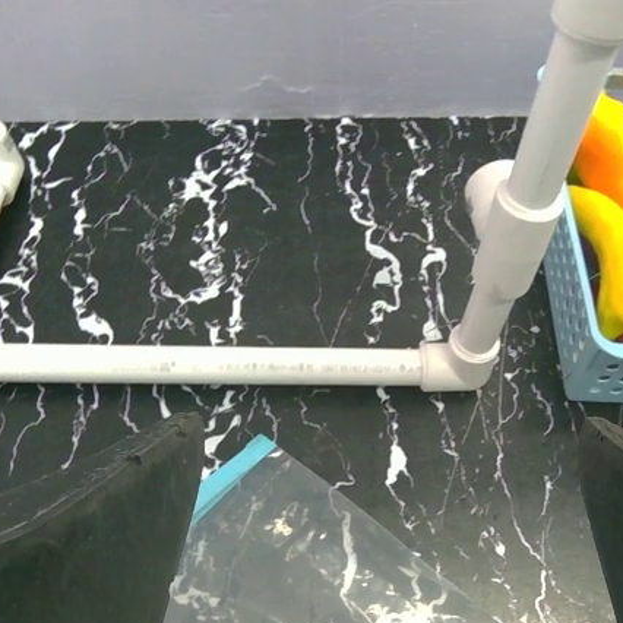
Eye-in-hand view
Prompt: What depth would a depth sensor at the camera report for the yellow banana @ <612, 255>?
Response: About 41.9 centimeters.

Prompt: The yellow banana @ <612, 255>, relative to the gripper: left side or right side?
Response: Right, no doubt.

